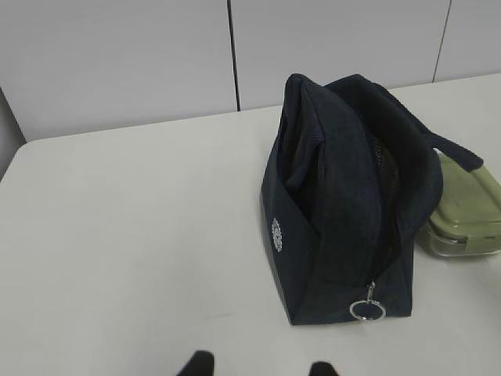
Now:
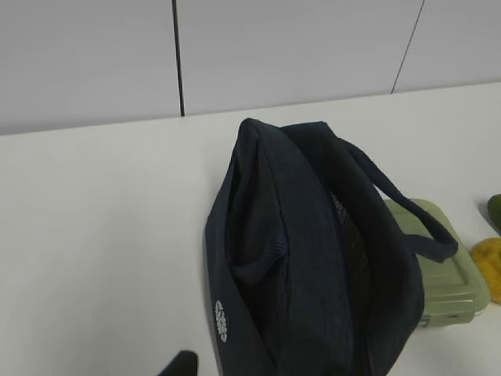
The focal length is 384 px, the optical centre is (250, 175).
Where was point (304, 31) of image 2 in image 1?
[343, 28]
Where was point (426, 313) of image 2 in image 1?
[462, 234]
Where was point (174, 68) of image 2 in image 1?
[230, 68]
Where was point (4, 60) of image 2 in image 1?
[97, 67]
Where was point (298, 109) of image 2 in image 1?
hidden
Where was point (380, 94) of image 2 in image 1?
[422, 85]
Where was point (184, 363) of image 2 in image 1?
on the gripper
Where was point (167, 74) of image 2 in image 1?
[225, 74]
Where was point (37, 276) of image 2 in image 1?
[123, 224]
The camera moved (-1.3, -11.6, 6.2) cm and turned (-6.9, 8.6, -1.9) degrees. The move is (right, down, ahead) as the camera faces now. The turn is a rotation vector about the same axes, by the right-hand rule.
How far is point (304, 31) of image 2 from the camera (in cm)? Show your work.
In image 1: (343, 28)
Lens distortion: small
With the camera's turn undone = (343, 28) rotated by (6.9, -8.6, 1.9) degrees = (293, -21)
Shift in y = -21 - 31 = -52 px
Pixels from centre = -21 - 175 = -196 px
Depth = (focal length × move down - pixels from centre × move ahead) / shift = (384 × (-11.6) - (-196) × 6.2) / (-52) = (-4454.4 - (-1215.2)) / (-52) = -3239.2 / (-52) = 62.3 cm
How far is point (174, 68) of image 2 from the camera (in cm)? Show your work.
In image 1: (230, 68)
Lens distortion: small
With the camera's turn undone = (230, 68) rotated by (6.9, -8.6, 1.9) degrees = (174, 12)
Shift in y = 12 - 68 = -56 px
Pixels from centre = 12 - 175 = -163 px
Depth = (focal length × move down - pixels from centre × move ahead) / shift = (384 × (-11.6) - (-163) × 6.2) / (-56) = (-4454.4 - (-1010.6)) / (-56) = -3443.8 / (-56) = 61.5 cm
